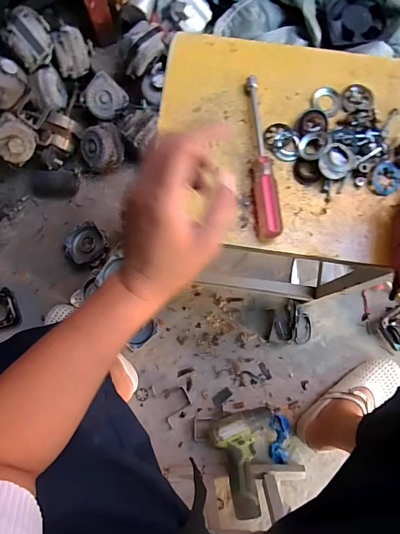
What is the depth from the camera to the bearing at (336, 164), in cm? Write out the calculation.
Edge pixels: (317, 161), (355, 161)
True span across the view ≈ 4.0 cm
Span in pixels = 355 - 317 = 38 px
Focal length ≈ 380 px
Distance from the camera = focal length · true span / span in pixels = 380 · 4.0 / 38 = 40.0 cm
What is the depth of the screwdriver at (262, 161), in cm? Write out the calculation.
Edge pixels: (254, 76), (268, 242)
True span across the view ≈ 17.8 cm
Span in pixels = √((268 - 254)² + (242 - 76)²) = 167 px
Distance from the camera = focal length · true span / span in pixels = 380 · 17.8 / 167 = 40.5 cm
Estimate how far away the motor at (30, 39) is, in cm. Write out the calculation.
Edge pixels: (8, 11), (49, 64)
True span across the view ≈ 12.9 cm
Span in pixels = √((49 - 8)² + (64 - 11)²) = 67 px
Distance from the camera = focal length · true span / span in pixels = 380 · 12.9 / 67 = 73.2 cm
